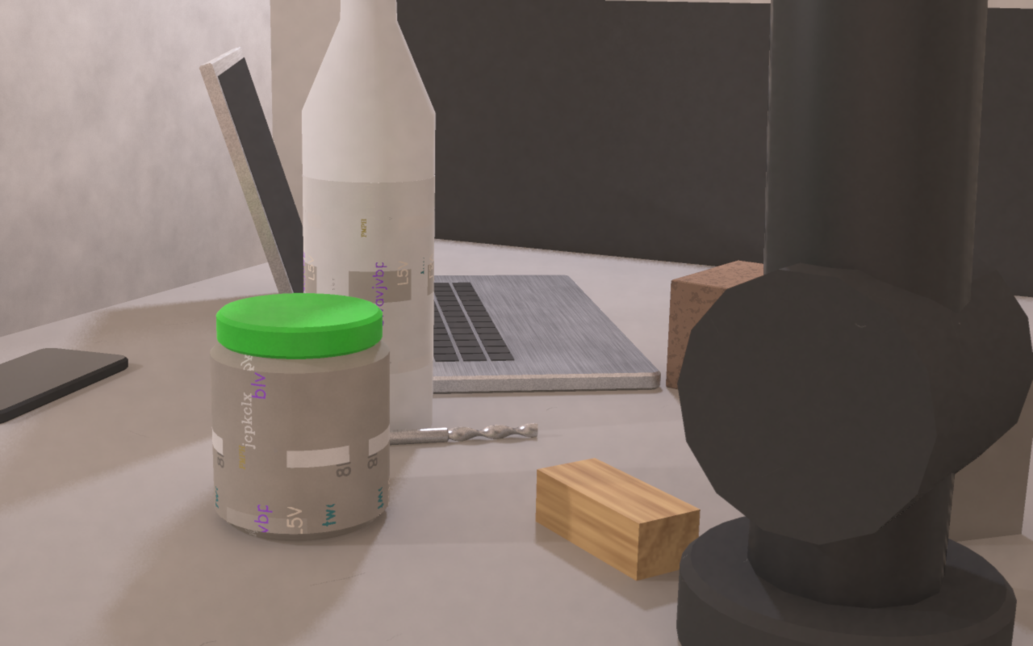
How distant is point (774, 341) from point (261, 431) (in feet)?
0.832

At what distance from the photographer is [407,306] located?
756mm

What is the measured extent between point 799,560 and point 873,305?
10.7 cm

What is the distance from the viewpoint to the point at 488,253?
1.374 metres

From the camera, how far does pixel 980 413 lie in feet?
1.535

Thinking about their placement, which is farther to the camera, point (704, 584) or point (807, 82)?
point (704, 584)

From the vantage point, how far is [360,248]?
0.739 m

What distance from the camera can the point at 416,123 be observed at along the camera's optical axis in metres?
0.737

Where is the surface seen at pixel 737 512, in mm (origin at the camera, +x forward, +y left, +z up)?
(671, -112, -96)

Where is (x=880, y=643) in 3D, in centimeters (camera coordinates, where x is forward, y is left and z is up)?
(46.0, -12.6, -11.1)

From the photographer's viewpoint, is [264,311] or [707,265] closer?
[264,311]

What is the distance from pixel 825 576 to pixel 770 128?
0.164 m

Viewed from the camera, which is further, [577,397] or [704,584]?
[577,397]

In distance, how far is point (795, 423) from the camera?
0.463 metres

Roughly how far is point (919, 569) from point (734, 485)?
7.5 cm

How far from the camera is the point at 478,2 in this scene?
4.517ft

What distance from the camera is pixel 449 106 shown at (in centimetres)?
141.3
